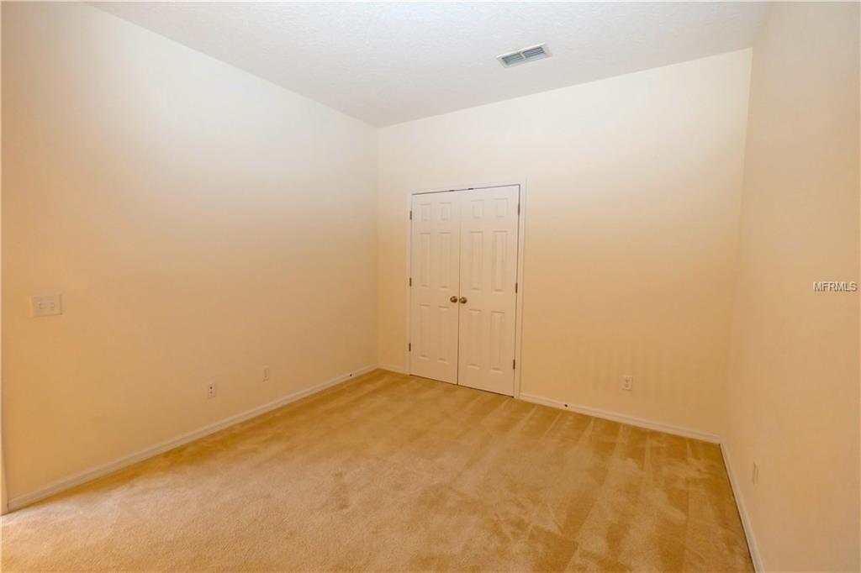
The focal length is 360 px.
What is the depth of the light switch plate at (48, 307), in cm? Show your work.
Endpoints: (31, 306), (62, 306)
True span ≈ 17.0 cm
Span in pixels = 62 − 31 = 31 px
Distance = focal length × true span / span in pixels = 360 × 17.0 / 31 = 197.4 cm
